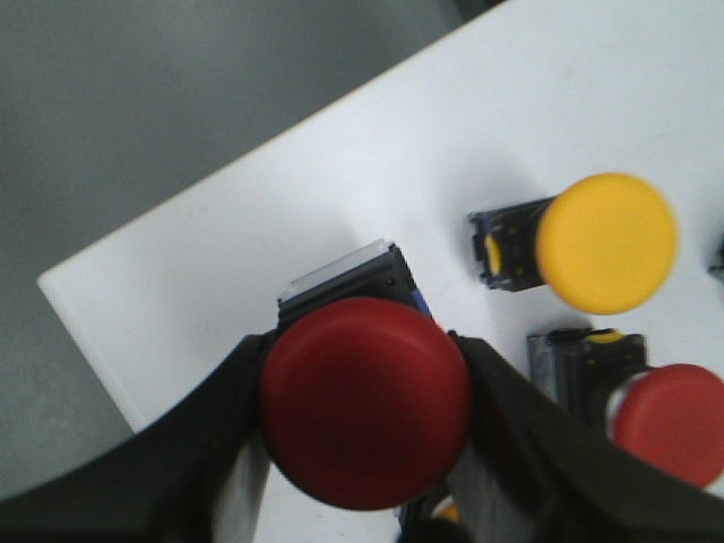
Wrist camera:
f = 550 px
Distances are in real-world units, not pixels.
Q1. how far the spot at pixel (x=281, y=511) from the spot at pixel (x=472, y=204)
A1. 14.3 centimeters

Q2. 21 centimeters: is the spot at pixel (x=300, y=315) farther than that from the camera? Reply YES or NO.
A2. NO

Q3. I need to know which of the spot at pixel (x=596, y=255) and the spot at pixel (x=432, y=145) is farther from the camera.
A3. the spot at pixel (x=432, y=145)

Q4. How far are the spot at pixel (x=528, y=525) and the spot at pixel (x=164, y=405) from each other?
A4. 17.1 centimeters

Q5. Depth to the spot at pixel (x=281, y=511), please.
A5. 22.0 centimeters

Q6. Determine whether the spot at pixel (x=472, y=204) is located at a distance greater than 9.7 centimeters from the camera. Reply YES or NO.
A6. YES

Q7. Farther one, the spot at pixel (x=164, y=405) or the spot at pixel (x=528, y=525)?
A7. the spot at pixel (x=164, y=405)

